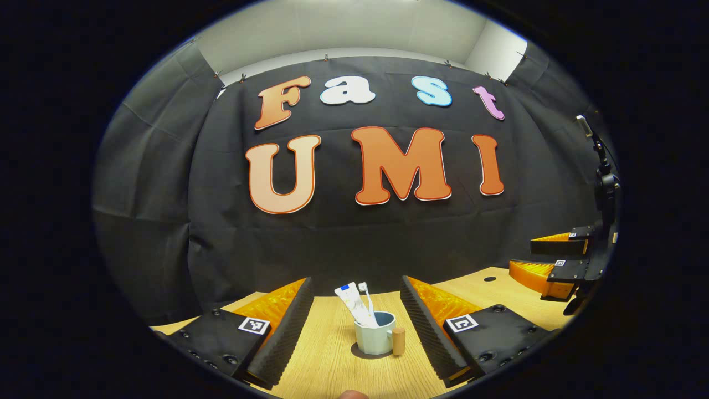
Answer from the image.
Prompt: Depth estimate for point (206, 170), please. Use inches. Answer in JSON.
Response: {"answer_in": 21.1}

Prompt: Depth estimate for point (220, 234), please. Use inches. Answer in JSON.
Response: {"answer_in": 21.8}

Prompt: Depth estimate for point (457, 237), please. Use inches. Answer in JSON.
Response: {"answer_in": 24.1}

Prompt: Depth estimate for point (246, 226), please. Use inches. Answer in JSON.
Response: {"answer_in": 24.3}

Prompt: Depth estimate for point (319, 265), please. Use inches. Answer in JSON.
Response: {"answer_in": 24.1}

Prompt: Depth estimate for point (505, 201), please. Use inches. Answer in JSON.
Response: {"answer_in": 23.9}

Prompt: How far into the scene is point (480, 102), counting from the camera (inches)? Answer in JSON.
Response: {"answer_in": 25.7}

